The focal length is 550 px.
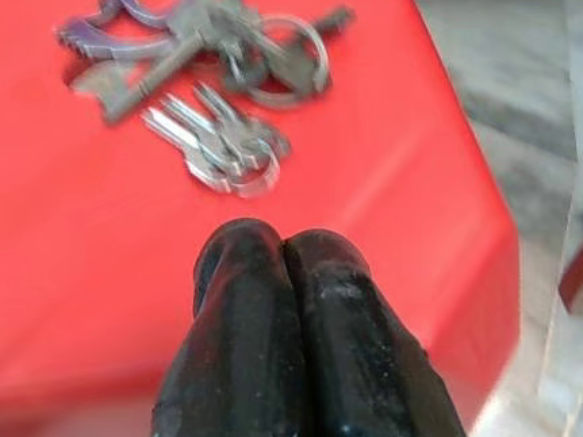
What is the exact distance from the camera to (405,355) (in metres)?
0.06

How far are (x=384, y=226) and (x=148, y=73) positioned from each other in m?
0.10

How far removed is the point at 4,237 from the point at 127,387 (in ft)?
0.22

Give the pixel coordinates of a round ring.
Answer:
(286, 54)

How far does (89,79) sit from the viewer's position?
0.666ft

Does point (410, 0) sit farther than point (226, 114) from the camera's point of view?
Yes

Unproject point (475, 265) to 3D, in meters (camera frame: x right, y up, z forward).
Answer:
(0.052, -0.014, 0.158)

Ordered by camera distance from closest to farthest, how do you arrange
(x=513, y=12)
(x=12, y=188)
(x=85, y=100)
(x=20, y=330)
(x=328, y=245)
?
(x=328, y=245) < (x=20, y=330) < (x=12, y=188) < (x=85, y=100) < (x=513, y=12)

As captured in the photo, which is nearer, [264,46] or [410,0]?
[264,46]

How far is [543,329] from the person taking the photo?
0.63 m

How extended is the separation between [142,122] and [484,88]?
74.7 cm

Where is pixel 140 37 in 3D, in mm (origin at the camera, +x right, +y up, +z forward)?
(-60, 71, 212)

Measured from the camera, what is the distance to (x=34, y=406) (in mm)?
138

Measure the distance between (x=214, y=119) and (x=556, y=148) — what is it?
714 mm

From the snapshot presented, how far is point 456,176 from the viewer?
0.18 meters

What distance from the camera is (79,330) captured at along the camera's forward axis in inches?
5.77

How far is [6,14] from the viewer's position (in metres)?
0.23

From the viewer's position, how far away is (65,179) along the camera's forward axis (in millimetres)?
177
